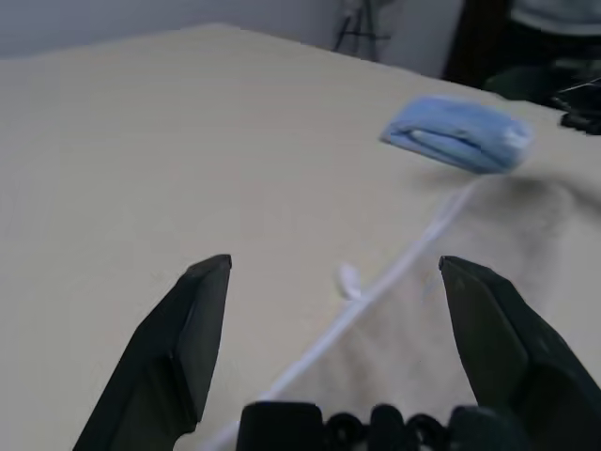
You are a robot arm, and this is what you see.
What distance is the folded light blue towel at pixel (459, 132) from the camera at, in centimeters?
The folded light blue towel at pixel (459, 132) lies at roughly 50.1 centimeters from the camera.
